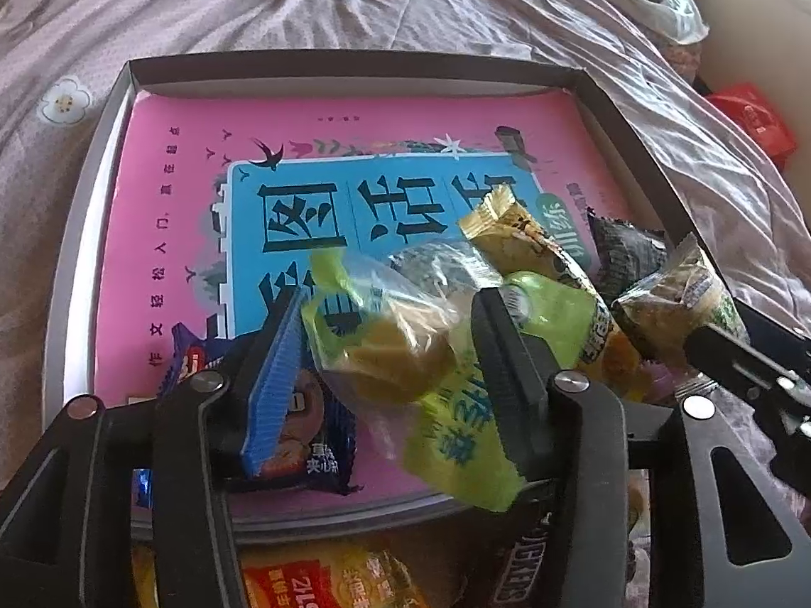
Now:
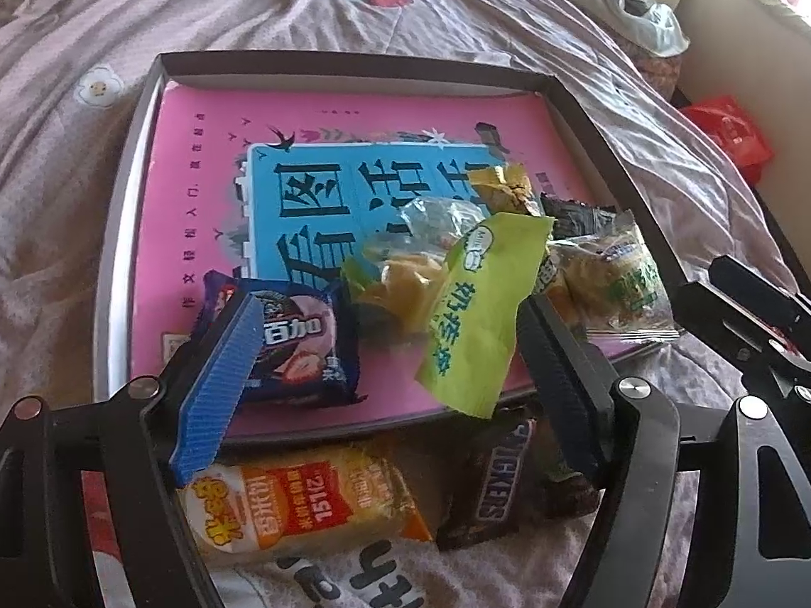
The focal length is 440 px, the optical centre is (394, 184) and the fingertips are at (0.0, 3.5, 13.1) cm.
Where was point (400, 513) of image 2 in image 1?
out of view
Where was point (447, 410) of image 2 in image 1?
[459, 502]
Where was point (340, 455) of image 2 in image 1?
[332, 552]
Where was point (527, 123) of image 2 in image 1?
[555, 125]
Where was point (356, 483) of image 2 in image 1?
[352, 584]
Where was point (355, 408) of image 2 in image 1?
[348, 499]
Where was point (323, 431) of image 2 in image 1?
[311, 522]
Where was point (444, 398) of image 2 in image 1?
[455, 489]
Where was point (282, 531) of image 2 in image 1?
out of view
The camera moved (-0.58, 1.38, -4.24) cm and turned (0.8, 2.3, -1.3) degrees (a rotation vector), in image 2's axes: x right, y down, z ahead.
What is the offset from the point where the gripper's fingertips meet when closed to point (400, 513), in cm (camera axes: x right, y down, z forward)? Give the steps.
Same point in image 1: out of view, so can't triangulate
Estimated depth ≈ 12.9 cm
Right of the camera ≈ 0.2 cm
Down from the camera ≈ 12.2 cm
From the fingertips = (right, down, depth) - fingertips = (0.2, 12.2, 12.9) - (0.0, 3.5, 13.1) = (0.2, 8.7, -0.2) cm
Between the fingers? no
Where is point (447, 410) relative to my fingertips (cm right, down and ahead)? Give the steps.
Same point in image 1: (459, 502)
Lens distortion: too large to triangulate
Estimated depth ≈ 15.1 cm
Right of the camera ≈ 2.0 cm
Down from the camera ≈ 8.6 cm
From the fingertips = (right, down, depth) - fingertips = (2.0, 8.6, 15.1) - (0.0, 3.5, 13.1) = (2.0, 5.1, 2.0) cm
Between the fingers? no
